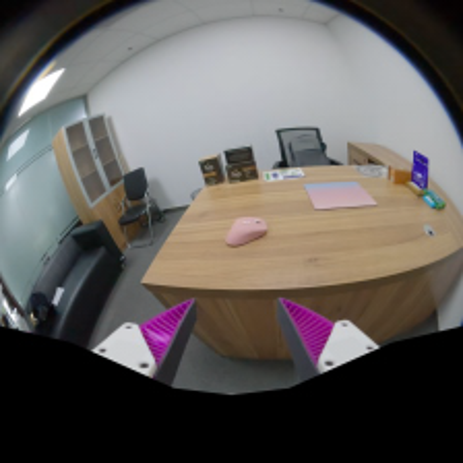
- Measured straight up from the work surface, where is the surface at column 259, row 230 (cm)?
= 2.1
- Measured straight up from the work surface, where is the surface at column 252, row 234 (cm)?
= 2.0
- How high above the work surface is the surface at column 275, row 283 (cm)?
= 0.0
